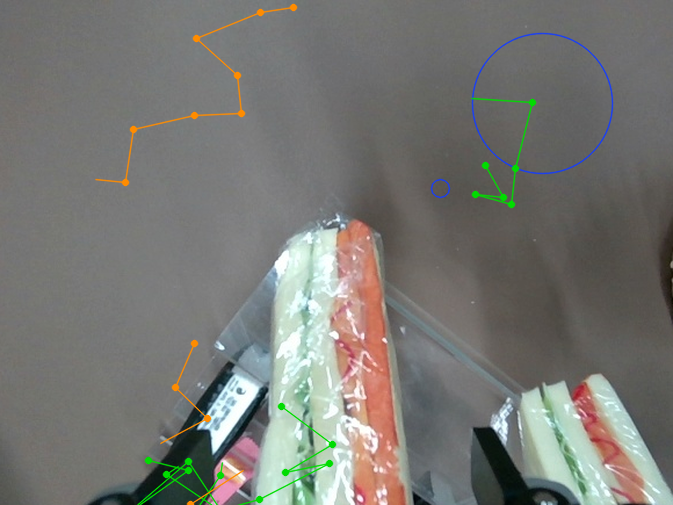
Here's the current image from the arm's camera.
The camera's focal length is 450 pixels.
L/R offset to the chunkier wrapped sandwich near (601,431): 125 millimeters to the right.
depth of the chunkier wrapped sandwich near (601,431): 224 millimeters.
